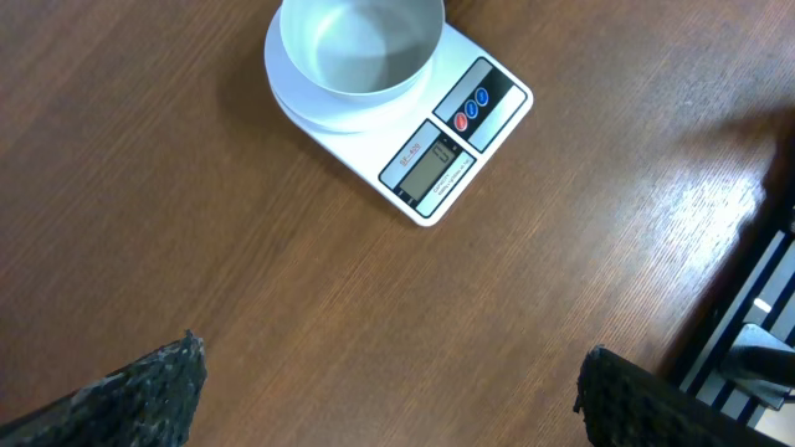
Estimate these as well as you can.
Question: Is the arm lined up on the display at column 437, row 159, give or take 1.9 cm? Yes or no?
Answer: no

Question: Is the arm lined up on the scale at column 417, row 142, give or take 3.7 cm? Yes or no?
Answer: yes

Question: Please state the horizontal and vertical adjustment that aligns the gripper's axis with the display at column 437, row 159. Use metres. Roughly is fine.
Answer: 0.03 m to the right; 0.03 m down

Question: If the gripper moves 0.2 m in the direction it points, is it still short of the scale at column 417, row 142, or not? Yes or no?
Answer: yes

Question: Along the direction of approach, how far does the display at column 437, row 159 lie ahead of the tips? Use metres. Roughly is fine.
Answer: 0.26 m

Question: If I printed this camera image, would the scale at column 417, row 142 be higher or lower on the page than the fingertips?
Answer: higher

